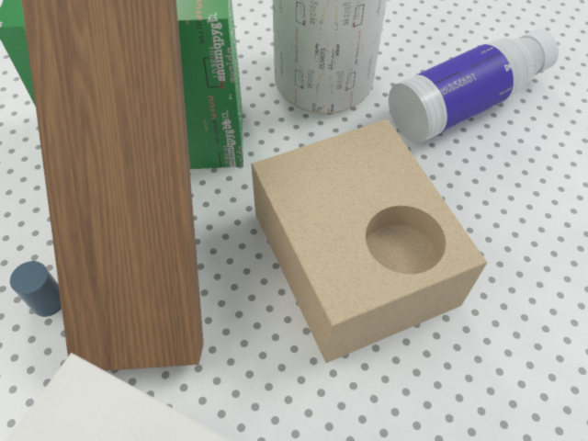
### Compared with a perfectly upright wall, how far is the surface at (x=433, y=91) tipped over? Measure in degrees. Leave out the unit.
73

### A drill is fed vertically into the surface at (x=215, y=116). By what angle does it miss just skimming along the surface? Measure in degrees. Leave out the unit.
0

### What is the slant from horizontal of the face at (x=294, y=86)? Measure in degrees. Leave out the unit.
90

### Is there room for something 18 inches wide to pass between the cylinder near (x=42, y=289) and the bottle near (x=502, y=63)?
No

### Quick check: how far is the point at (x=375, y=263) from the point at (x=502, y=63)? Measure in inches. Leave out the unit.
7

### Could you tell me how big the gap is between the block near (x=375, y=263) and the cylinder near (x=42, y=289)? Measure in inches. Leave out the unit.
5

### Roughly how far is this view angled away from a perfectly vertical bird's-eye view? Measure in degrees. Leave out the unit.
33

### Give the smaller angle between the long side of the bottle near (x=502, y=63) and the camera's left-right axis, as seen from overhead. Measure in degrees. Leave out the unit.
32

